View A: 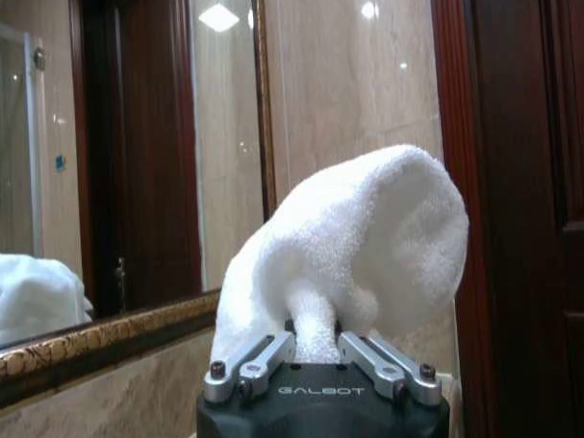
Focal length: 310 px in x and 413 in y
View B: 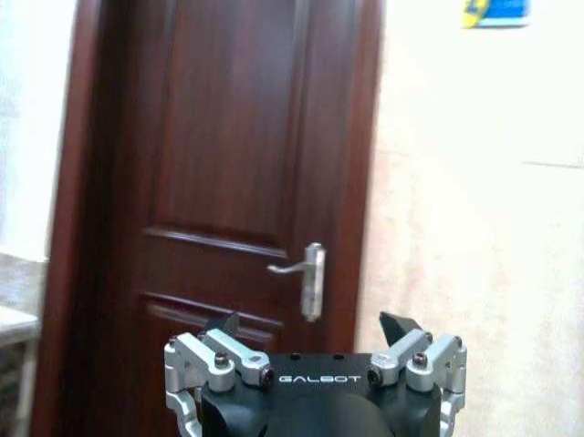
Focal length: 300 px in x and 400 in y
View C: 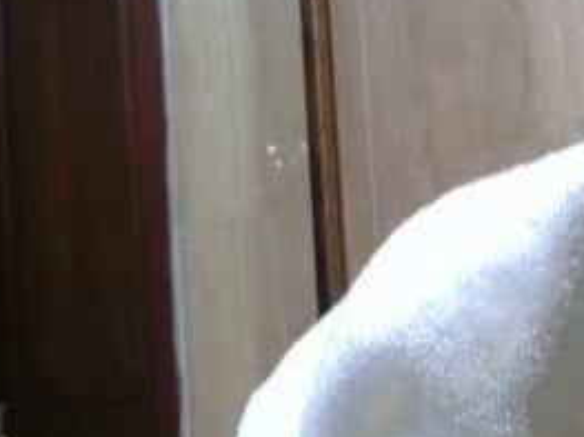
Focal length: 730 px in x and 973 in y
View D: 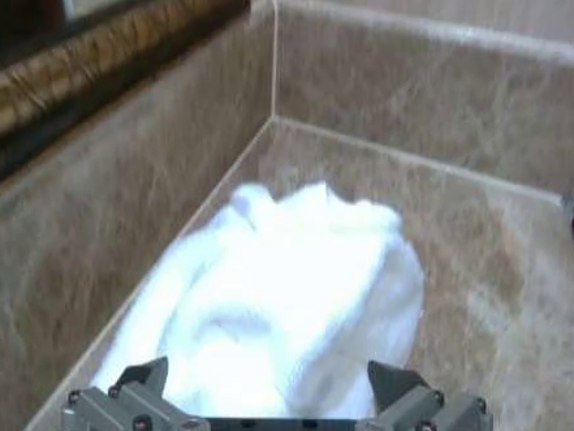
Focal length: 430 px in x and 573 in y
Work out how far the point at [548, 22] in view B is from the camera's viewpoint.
In camera coordinates, the point at [548, 22] in view B has a depth of 58.7 cm.
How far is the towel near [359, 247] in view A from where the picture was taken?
Measured from the camera, the towel near [359, 247] in view A is 19.1 cm away.
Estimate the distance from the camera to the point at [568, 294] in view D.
The scene depth at the point at [568, 294] in view D is 40.8 cm.
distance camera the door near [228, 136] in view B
The camera's distance to the door near [228, 136] in view B comes out to 82.7 cm.
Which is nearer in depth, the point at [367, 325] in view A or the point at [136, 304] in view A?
Weighing the point at [367, 325] in view A against the point at [136, 304] in view A for camera distance, the nearer is the point at [367, 325] in view A.
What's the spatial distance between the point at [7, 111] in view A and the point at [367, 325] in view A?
Taking depth into account, the point at [7, 111] in view A and the point at [367, 325] in view A are 209.8 cm apart.
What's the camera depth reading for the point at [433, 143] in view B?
The point at [433, 143] in view B is at a depth of 62.0 cm.
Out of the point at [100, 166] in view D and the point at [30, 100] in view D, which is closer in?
When the point at [100, 166] in view D and the point at [30, 100] in view D are compared by distance to the camera, the closer is the point at [30, 100] in view D.
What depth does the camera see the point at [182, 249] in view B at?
The photo places the point at [182, 249] in view B at a depth of 84.2 cm.
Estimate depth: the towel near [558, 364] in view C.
Looking through the camera, the towel near [558, 364] in view C is about 18.5 cm away.
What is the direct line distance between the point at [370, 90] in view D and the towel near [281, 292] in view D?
Between the point at [370, 90] in view D and the towel near [281, 292] in view D, the distance is 35.2 cm.
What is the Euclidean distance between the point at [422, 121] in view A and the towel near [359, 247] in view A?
A string stretched from the point at [422, 121] in view A to the towel near [359, 247] in view A would measure 58.1 cm.
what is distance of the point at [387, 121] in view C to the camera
The range from the camera to the point at [387, 121] in view C is 89.8 cm.
